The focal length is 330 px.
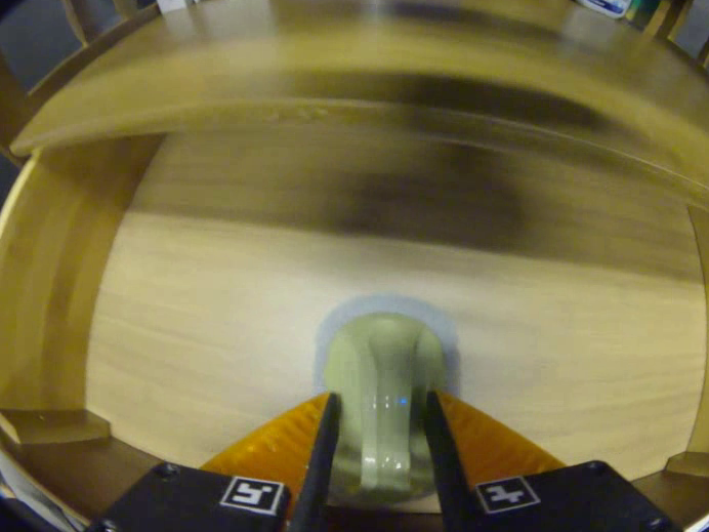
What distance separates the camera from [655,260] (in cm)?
17.9

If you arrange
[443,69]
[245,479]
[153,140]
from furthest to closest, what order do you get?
[153,140], [443,69], [245,479]

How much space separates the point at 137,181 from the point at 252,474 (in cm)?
26.5

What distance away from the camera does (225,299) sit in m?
0.187

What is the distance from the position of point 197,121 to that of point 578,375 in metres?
0.239

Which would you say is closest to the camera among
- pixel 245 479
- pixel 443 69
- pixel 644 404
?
pixel 245 479

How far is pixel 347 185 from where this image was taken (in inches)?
8.44

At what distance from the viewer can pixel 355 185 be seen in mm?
214

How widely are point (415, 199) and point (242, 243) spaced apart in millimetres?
116

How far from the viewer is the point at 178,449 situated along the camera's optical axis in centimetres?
14.9

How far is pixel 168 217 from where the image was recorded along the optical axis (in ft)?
0.701

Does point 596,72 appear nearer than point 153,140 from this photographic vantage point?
Yes

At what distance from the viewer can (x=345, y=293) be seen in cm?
18.5

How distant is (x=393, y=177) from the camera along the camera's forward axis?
0.216m

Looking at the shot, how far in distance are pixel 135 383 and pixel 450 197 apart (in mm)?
254

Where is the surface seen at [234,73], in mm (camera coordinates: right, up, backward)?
(-47, 81, -95)

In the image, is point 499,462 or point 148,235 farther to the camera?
point 148,235

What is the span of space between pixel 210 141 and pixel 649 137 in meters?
0.297

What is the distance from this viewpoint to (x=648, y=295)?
169 mm

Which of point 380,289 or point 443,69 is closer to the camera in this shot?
point 443,69

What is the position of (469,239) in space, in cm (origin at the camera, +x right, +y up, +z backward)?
(7.0, 1.9, -19.3)

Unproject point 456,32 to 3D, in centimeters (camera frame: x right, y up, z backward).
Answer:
(4.1, 11.9, -10.4)

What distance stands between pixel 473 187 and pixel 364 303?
118 millimetres
